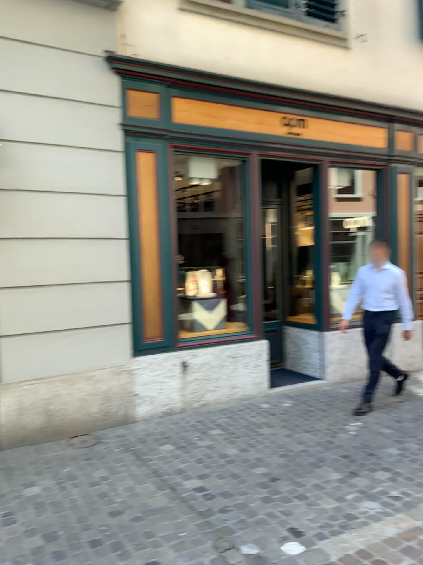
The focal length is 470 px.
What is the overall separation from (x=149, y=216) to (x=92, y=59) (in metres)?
1.49

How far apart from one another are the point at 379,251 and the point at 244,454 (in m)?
2.53

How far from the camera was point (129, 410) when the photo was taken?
4.52 meters

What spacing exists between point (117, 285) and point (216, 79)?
7.62 ft

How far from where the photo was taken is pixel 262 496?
3.12 m

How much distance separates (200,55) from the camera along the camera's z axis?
4.85 meters

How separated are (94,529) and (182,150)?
3527mm

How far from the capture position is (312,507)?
9.79 ft

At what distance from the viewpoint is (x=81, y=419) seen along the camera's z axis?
14.0 feet

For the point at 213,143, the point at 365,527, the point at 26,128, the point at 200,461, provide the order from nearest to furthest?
the point at 365,527 → the point at 200,461 → the point at 26,128 → the point at 213,143

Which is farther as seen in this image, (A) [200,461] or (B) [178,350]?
(B) [178,350]

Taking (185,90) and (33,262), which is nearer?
(33,262)

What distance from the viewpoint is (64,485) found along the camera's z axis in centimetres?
330

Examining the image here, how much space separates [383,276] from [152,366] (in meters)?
2.55

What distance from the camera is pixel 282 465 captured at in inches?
140

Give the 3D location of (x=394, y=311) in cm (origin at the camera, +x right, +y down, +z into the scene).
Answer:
(188, 31, 488)

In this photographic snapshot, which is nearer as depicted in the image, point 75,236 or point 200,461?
point 200,461

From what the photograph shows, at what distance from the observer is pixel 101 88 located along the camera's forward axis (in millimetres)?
4324

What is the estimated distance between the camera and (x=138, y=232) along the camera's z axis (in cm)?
457

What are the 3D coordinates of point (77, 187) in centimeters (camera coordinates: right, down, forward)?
(-121, -83, 422)

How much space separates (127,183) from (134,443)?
2370mm

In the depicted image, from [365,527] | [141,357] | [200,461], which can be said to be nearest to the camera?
[365,527]

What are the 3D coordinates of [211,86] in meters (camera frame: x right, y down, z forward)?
(-0.01, -1.99, 4.82)
